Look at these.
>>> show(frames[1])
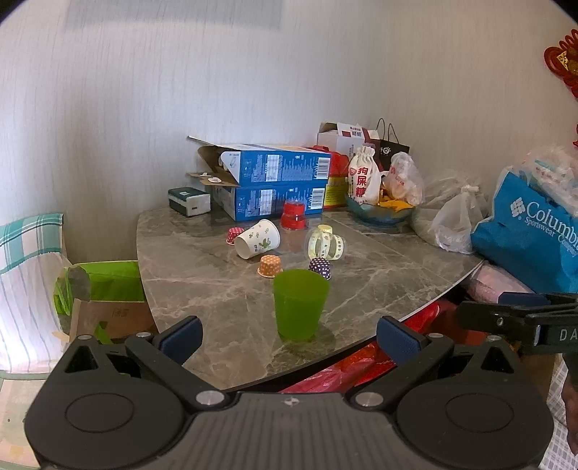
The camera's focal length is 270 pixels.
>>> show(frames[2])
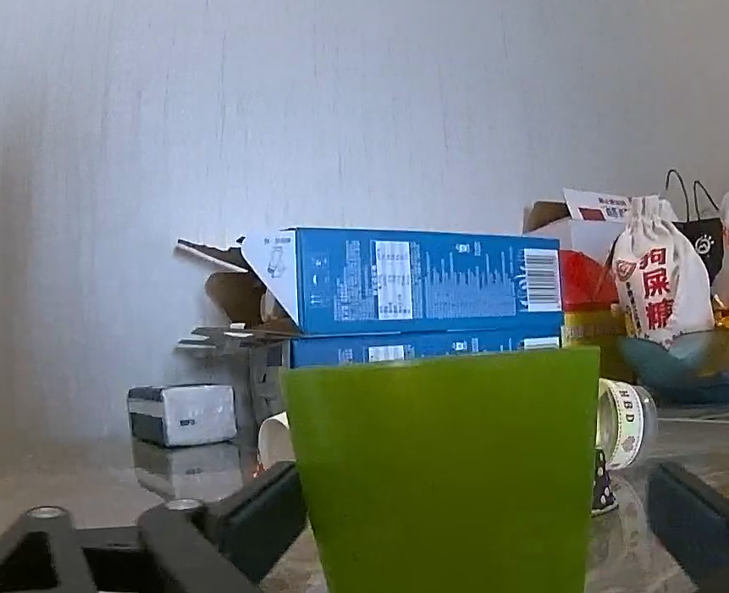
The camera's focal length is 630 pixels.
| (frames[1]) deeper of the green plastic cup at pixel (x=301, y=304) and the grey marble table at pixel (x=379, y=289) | The grey marble table. |
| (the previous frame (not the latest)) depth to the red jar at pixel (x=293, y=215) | 696 mm. |
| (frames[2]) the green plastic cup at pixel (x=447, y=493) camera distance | 112 mm. |
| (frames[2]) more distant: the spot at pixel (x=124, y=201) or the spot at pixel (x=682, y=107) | The spot at pixel (x=682, y=107). |
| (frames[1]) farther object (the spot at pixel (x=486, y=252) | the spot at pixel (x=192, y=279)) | The spot at pixel (x=486, y=252). |
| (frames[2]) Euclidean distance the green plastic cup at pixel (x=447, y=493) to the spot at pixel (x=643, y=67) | 1273 mm. |
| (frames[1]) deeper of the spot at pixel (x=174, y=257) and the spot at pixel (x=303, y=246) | The spot at pixel (x=303, y=246). |
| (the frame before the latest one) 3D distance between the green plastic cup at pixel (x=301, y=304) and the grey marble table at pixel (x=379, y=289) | 224 mm. |
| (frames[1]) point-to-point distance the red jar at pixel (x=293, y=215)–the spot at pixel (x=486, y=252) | 565 mm. |
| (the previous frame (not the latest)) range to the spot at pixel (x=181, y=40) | 598 mm. |
